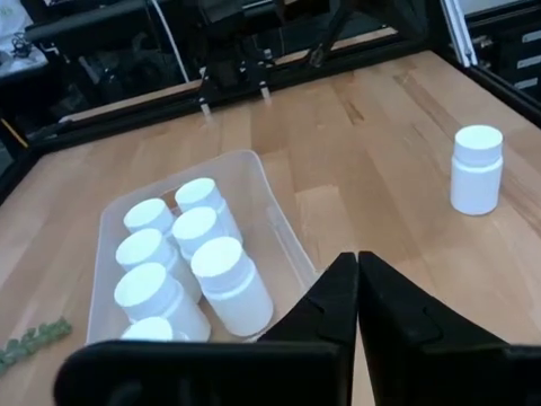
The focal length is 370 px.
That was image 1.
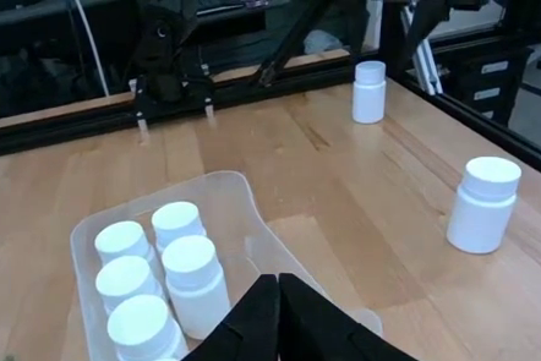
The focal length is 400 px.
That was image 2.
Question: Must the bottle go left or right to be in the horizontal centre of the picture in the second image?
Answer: left

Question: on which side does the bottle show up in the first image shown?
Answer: right

